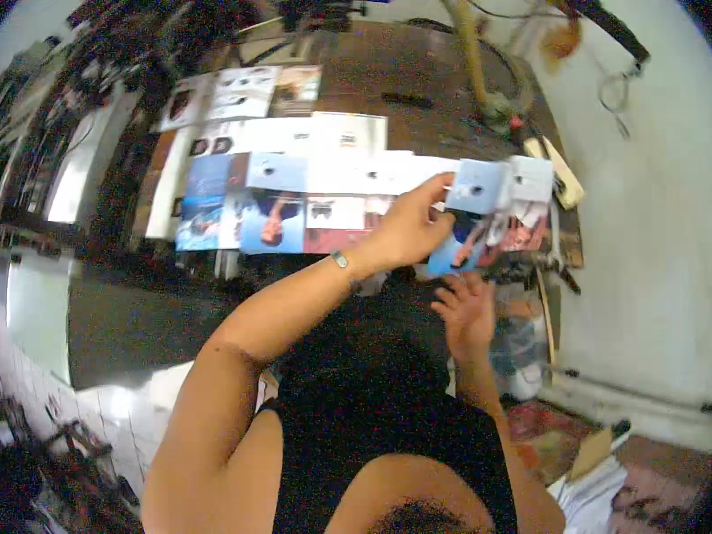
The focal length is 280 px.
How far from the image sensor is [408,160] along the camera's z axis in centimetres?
47.5

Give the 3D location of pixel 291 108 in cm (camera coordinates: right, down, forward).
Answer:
(-13.2, -33.3, 49.8)

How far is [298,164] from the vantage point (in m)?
0.460

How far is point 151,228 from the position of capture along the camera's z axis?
0.444m

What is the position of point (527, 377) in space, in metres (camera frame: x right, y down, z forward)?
(0.621, 0.393, 0.793)

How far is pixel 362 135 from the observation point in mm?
503

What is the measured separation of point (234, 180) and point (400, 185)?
11.96 inches

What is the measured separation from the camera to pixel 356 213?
46.3 cm

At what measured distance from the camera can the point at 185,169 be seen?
0.460 meters

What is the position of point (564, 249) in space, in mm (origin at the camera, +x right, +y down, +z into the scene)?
(460, -40, 479)

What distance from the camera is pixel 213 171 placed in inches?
18.06

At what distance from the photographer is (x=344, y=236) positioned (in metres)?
0.471

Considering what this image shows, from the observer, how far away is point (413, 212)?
309mm
